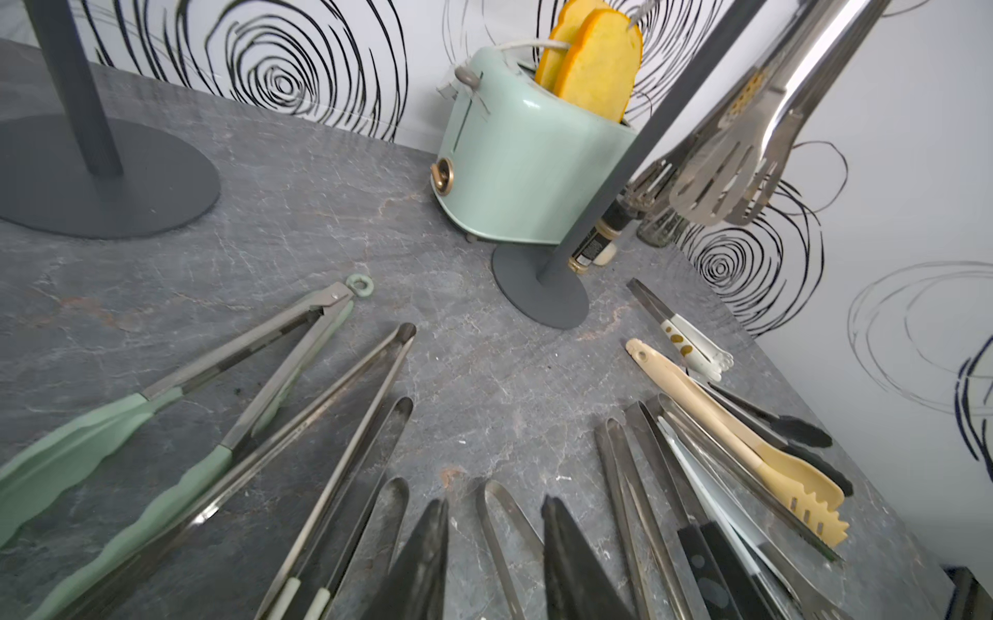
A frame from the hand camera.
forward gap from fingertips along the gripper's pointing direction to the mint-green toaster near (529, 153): 12.7in
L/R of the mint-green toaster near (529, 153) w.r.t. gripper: right
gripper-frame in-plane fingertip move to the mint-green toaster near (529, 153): right: 1.5in / up: 2.5in
